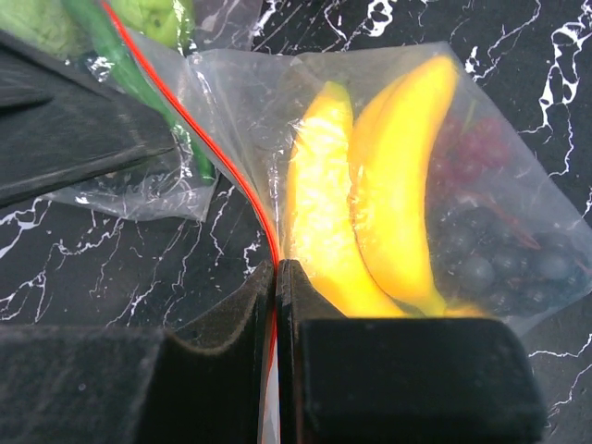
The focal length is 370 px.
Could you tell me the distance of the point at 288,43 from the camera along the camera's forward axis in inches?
12.97

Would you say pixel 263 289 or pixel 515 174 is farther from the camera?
pixel 515 174

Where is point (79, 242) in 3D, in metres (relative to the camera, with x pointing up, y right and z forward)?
(-0.015, -0.185, 0.306)

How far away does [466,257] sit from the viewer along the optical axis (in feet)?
0.878

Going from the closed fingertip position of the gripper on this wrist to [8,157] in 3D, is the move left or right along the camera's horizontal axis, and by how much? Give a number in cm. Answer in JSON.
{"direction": "left", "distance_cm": 6.8}

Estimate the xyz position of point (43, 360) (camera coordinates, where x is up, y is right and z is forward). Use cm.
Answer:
(-1.2, -2.2, 3.1)

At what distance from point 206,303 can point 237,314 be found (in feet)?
0.687

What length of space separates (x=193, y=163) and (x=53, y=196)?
0.445 feet

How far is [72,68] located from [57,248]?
0.833ft

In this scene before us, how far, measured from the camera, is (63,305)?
29.6cm

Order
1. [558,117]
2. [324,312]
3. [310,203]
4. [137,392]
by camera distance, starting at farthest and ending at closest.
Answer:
[558,117]
[310,203]
[324,312]
[137,392]

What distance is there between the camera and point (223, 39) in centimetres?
33.7

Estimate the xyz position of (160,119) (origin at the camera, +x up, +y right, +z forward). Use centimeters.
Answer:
(3.5, -4.5, 12.0)

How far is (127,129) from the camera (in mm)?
112

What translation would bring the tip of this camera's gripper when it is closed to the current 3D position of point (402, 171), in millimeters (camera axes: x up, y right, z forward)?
(50, 73, 74)

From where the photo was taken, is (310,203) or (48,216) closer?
(310,203)

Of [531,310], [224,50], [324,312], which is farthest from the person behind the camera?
[224,50]

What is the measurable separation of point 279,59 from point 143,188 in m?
0.164

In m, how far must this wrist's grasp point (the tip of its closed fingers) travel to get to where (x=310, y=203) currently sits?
0.087

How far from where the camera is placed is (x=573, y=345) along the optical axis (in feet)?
0.826

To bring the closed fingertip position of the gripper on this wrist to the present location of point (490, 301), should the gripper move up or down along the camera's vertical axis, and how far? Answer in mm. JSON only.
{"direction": "down", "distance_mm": 38}

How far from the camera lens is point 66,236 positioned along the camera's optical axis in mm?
309

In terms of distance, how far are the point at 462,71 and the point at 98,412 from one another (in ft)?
1.146

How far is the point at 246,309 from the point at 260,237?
203 mm

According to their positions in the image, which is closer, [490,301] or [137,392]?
[137,392]

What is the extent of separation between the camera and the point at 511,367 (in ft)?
0.104

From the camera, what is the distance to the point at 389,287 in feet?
0.722
